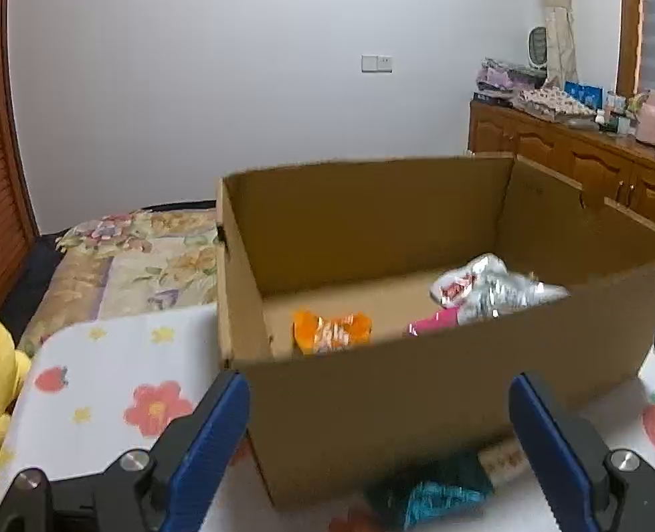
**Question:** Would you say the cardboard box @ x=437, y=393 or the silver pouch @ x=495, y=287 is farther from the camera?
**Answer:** the silver pouch

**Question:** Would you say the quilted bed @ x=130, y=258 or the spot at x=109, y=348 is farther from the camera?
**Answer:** the quilted bed @ x=130, y=258

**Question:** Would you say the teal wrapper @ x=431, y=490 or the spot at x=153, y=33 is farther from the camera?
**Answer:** the spot at x=153, y=33

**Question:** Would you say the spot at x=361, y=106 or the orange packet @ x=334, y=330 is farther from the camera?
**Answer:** the spot at x=361, y=106

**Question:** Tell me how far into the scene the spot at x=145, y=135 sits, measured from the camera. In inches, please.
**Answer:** approx. 71.8 in

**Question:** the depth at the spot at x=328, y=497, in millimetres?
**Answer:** approx. 208 mm

